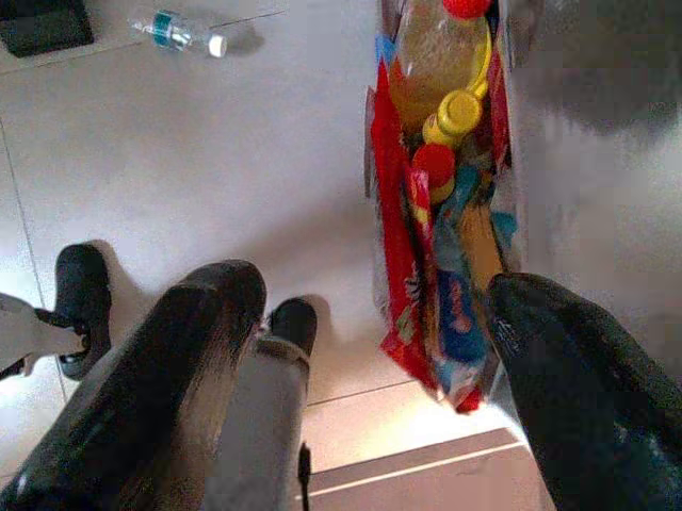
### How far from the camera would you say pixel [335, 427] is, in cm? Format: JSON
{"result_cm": 67}

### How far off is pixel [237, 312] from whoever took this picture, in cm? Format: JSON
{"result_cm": 9}

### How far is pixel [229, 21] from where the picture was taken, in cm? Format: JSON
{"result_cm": 62}

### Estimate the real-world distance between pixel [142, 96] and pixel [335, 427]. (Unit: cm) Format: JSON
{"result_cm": 57}

